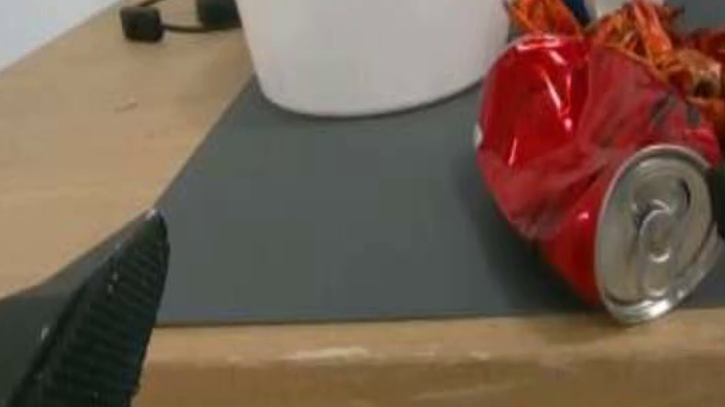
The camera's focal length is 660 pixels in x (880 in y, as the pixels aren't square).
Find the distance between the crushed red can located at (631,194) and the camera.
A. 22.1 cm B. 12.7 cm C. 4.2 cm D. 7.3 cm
A

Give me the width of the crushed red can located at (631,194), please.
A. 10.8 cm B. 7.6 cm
B

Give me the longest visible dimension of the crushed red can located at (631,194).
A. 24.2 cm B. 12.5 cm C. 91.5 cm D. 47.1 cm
B

